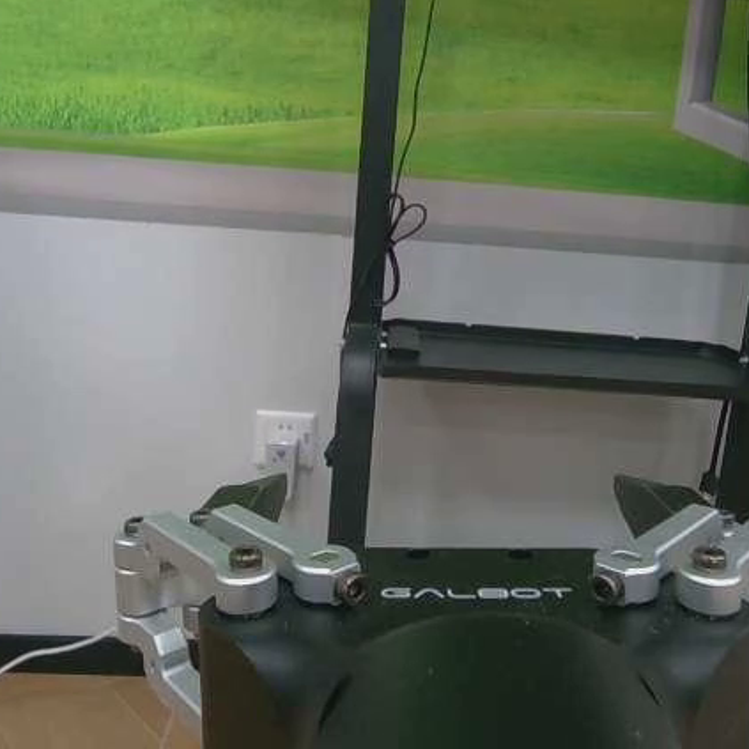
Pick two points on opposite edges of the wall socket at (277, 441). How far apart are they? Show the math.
Real size ~ 8.9 cm
Edge pixels: (254, 441), (316, 441)
Size in the image = 316 - 254 = 62 px
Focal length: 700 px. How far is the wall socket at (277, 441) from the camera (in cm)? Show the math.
Distance = focal length * real size / size in the image = 700 * 8.9 / 62 = 100.5 cm
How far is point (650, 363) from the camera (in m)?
0.787
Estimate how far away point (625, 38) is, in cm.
93.7
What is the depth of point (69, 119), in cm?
90.3
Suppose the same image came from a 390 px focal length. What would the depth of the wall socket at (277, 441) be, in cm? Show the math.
Distance = focal length * real size / size in the image = 390 * 8.9 / 62 = 56.0 cm
